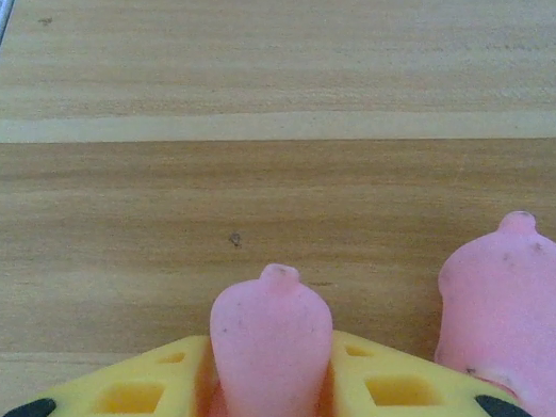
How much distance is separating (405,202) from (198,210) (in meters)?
0.059

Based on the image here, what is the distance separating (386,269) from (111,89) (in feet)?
0.333

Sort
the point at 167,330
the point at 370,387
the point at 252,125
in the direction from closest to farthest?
the point at 370,387 < the point at 167,330 < the point at 252,125

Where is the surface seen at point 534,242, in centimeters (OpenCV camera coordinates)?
(5.5, 0.7, 9.1)

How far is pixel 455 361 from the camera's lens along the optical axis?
0.090 metres

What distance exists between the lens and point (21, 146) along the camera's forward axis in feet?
0.407

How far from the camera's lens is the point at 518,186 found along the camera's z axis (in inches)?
4.77

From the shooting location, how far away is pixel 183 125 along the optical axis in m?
0.127

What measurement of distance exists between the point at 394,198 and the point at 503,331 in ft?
0.148

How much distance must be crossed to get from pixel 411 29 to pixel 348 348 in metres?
0.110

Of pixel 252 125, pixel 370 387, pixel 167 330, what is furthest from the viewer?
pixel 252 125

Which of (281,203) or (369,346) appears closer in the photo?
(369,346)

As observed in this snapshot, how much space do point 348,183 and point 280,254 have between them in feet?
0.094

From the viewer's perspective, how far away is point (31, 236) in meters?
0.114

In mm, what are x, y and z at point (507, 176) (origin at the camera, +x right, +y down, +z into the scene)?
(66, -9, 122)

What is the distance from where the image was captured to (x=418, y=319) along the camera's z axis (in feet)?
0.355

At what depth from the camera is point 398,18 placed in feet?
0.467

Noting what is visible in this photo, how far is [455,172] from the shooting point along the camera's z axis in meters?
0.123

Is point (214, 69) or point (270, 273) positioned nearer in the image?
point (270, 273)

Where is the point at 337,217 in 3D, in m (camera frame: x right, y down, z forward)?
(0.016, 0.002, 0.118)

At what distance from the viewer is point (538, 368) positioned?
0.081 metres

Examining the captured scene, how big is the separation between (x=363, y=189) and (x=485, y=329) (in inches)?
1.89

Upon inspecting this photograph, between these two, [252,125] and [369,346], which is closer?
[369,346]
